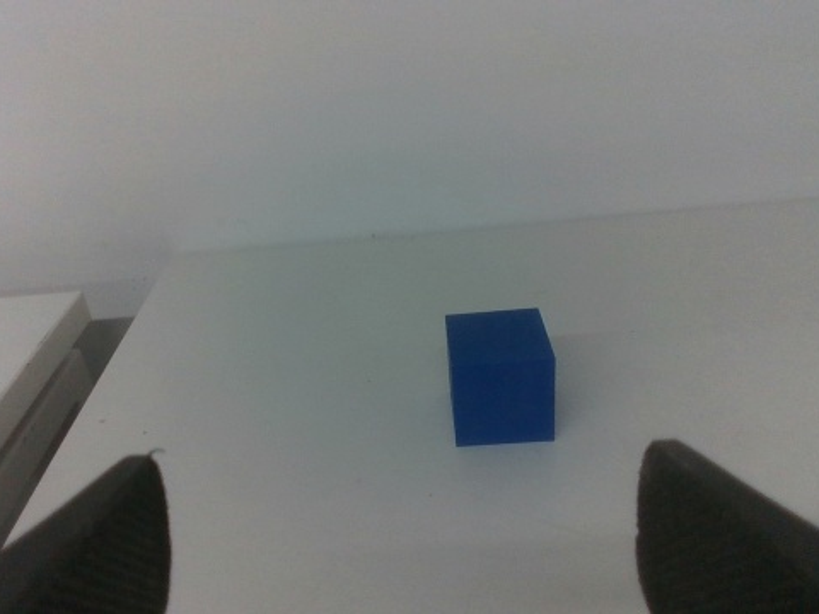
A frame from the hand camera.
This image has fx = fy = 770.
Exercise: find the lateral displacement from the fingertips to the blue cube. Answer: 5.6 centimetres to the right to line up with the blue cube.
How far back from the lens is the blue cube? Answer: Roughly 37.3 centimetres.
